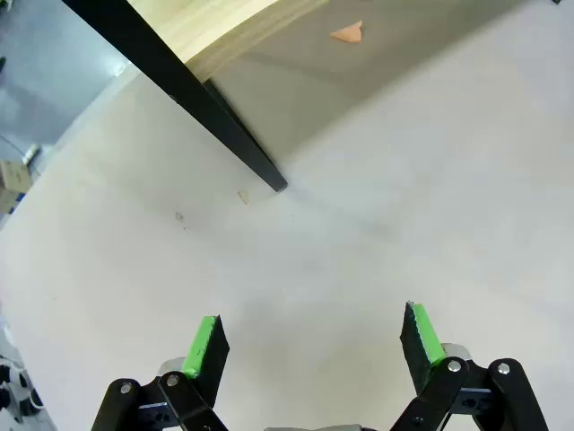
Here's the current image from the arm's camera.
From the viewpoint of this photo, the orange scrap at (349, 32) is 26 cm away.
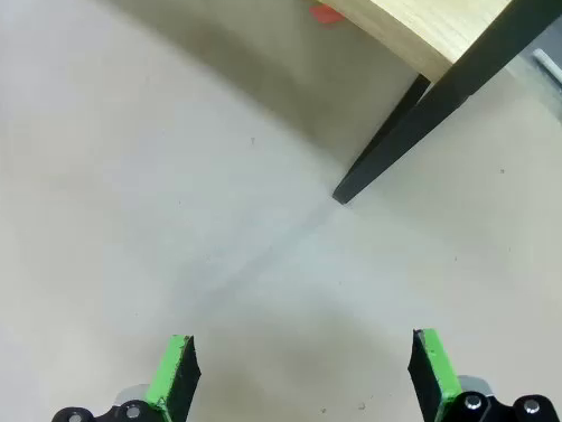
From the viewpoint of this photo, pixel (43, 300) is 24 cm away.
